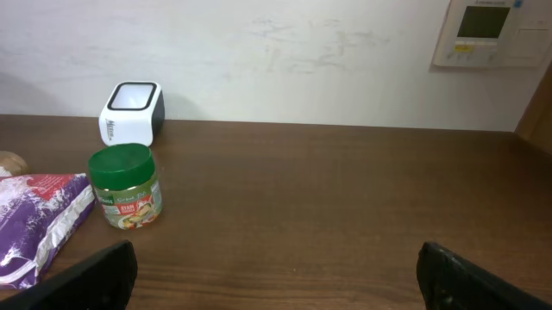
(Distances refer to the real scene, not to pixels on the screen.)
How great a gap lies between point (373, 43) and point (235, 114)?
0.319 metres

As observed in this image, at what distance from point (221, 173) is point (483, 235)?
36.9 cm

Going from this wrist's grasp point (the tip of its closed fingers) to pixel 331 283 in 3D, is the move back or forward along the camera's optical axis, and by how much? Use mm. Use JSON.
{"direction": "forward", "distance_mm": 186}

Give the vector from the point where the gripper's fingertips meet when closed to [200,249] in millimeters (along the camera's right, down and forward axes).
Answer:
(-81, 72, 217)

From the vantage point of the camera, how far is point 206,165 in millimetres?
466

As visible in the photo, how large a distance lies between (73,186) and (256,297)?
0.245 meters

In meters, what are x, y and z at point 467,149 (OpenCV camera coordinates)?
(0.393, -0.010, 0.561)

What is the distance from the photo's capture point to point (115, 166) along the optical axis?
0.299 meters

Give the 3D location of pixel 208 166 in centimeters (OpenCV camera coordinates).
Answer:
(-10.8, 2.1, 46.3)

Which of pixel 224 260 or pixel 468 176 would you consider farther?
pixel 468 176

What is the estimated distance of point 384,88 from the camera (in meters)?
0.595

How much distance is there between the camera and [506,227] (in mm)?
365

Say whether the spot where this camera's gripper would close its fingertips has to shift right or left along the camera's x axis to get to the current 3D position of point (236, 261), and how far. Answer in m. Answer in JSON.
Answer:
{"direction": "left", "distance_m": 0.039}

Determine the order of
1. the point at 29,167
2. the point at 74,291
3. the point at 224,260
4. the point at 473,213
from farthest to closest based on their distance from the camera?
the point at 29,167
the point at 473,213
the point at 224,260
the point at 74,291

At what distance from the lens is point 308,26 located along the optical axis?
1.754ft

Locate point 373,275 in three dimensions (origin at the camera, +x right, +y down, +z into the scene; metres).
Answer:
(0.104, 0.128, 0.291)

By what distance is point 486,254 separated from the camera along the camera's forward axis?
0.324 meters

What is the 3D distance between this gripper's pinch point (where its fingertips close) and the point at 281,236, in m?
0.247

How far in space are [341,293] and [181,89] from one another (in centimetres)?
49.9

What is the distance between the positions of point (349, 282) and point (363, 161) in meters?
0.260

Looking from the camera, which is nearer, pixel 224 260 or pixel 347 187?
pixel 224 260

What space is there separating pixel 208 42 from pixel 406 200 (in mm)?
455

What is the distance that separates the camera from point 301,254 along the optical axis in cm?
31.1

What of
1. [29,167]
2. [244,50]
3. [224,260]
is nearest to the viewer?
[224,260]

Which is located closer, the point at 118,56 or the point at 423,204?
the point at 423,204

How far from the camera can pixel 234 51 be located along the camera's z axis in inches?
21.95

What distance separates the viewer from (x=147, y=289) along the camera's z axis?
266 mm
